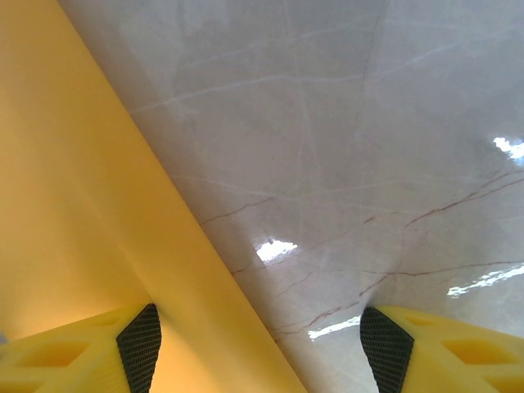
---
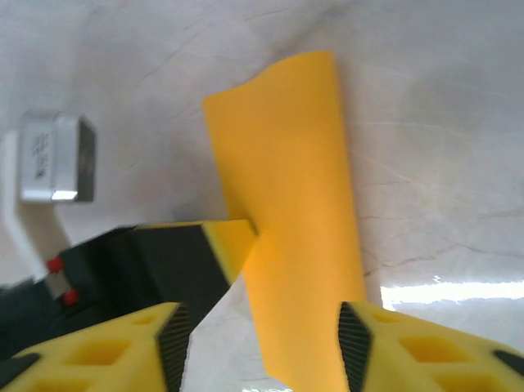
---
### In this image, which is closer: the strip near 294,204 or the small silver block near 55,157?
The small silver block

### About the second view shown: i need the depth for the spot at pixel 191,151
About 20.4 centimeters

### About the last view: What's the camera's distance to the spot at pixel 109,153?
About 24.1 centimeters

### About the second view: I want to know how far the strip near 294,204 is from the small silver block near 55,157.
About 12.0 centimeters

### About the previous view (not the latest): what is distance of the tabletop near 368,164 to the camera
About 6.8 centimeters

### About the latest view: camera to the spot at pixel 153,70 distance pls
About 20.1 centimeters

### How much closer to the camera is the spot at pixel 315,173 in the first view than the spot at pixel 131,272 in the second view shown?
8.0 centimeters

